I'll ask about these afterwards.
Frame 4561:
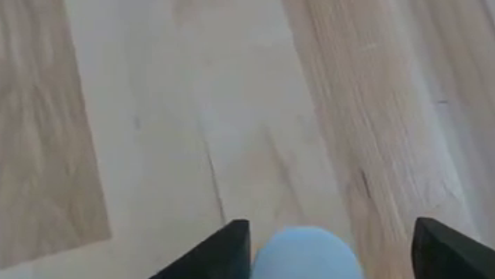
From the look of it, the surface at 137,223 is 175 millimetres from the camera.
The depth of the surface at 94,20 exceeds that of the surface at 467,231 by 41 millimetres.
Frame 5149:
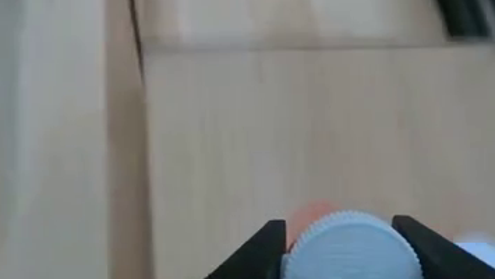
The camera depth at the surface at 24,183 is 230 millimetres.
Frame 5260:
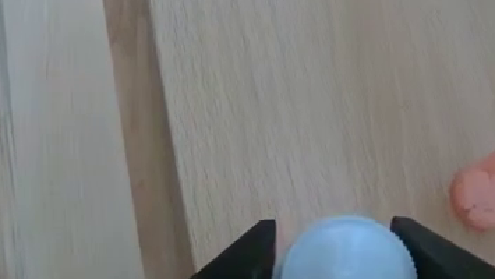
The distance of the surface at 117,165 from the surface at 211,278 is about 133 millimetres.
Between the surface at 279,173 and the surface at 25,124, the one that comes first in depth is the surface at 279,173.
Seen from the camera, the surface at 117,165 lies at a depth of 197 millimetres.
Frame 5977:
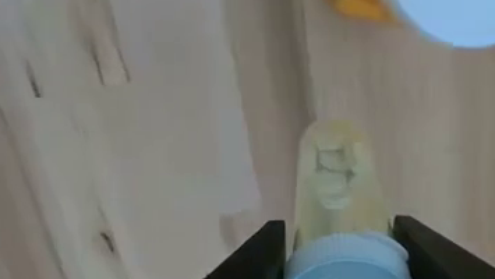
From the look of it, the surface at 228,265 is 79 millimetres from the camera.
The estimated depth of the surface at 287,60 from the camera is 200 millimetres.
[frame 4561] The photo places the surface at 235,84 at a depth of 180 millimetres.
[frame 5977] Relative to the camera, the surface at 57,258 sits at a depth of 217 millimetres.
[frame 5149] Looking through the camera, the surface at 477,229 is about 197 millimetres away.
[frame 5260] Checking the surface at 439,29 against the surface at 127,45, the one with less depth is the surface at 439,29.
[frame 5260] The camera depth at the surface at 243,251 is 85 millimetres.
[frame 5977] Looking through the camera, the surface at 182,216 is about 216 millimetres away.
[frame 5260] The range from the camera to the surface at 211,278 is 73 millimetres.
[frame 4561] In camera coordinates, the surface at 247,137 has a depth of 175 millimetres.
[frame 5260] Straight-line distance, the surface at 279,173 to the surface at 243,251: 67 millimetres.
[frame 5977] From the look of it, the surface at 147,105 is 200 millimetres from the camera.
